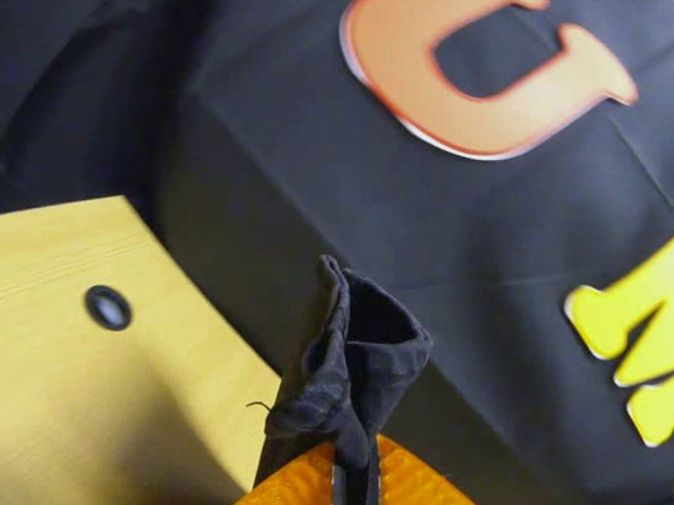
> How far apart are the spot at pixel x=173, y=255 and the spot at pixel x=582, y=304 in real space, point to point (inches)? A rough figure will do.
~20 inches
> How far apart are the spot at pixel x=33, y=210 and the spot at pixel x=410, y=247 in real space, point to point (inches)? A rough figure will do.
~16 inches
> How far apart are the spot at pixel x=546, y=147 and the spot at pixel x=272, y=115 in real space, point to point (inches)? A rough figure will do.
~12 inches
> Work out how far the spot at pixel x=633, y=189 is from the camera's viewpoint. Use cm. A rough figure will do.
Roughly 37 centimetres from the viewpoint.
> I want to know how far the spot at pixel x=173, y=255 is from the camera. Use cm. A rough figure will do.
It's about 48 centimetres away.
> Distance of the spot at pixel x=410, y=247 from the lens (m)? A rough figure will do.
I'd say 0.42 metres.
